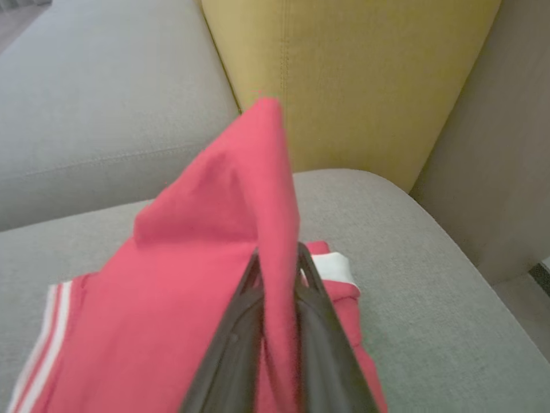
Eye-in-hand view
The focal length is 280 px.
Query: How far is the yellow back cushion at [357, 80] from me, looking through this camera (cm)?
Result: The yellow back cushion at [357, 80] has a depth from the camera of 36.2 centimetres.
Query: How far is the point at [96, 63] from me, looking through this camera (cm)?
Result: The point at [96, 63] has a depth from the camera of 61.9 centimetres.
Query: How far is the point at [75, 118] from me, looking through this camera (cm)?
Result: The point at [75, 118] has a depth from the camera of 47.4 centimetres.
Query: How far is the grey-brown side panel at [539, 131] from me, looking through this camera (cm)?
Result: The grey-brown side panel at [539, 131] has a depth from the camera of 37.8 centimetres.
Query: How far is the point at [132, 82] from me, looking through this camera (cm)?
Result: The point at [132, 82] has a depth from the camera of 55.4 centimetres.
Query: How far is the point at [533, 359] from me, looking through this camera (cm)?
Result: The point at [533, 359] has a depth from the camera of 19.1 centimetres.
